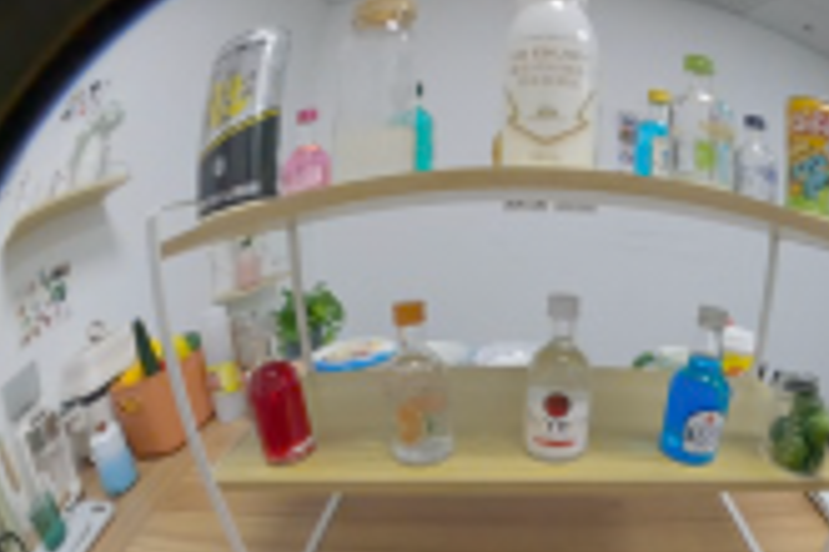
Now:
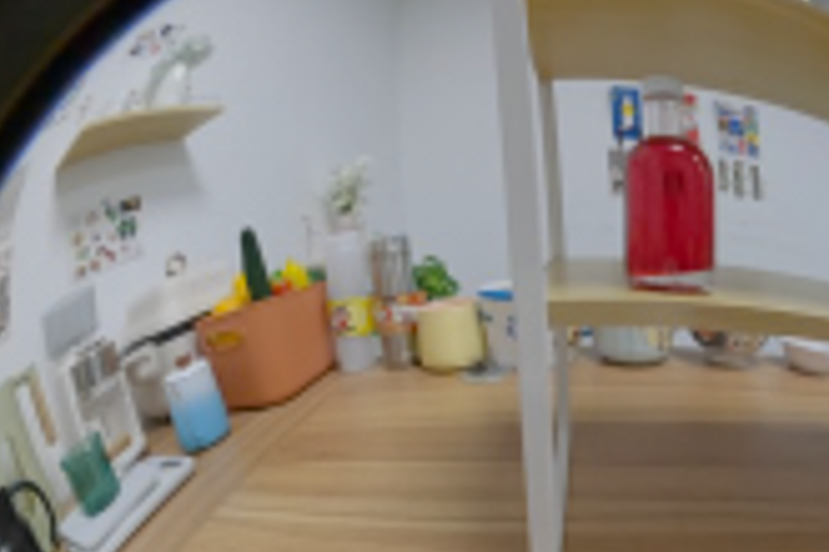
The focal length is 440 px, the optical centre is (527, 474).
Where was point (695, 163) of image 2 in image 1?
[278, 385]
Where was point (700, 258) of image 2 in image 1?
[292, 443]
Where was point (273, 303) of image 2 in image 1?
[161, 377]
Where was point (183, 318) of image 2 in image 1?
[101, 384]
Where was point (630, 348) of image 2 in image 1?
hidden
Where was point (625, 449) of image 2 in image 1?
[376, 507]
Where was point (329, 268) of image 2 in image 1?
[203, 338]
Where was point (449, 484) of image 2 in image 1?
[256, 535]
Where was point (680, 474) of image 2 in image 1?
[404, 530]
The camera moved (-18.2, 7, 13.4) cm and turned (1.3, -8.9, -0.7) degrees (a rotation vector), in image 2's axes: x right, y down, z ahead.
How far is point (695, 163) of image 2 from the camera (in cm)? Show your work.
Match in image 1: (278, 385)
Lens distortion: too large to triangulate
Depth ≈ 12.9 cm
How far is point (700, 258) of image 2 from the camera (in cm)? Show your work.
Match in image 1: (292, 443)
Lens distortion: too large to triangulate
Depth ≈ 15.0 cm
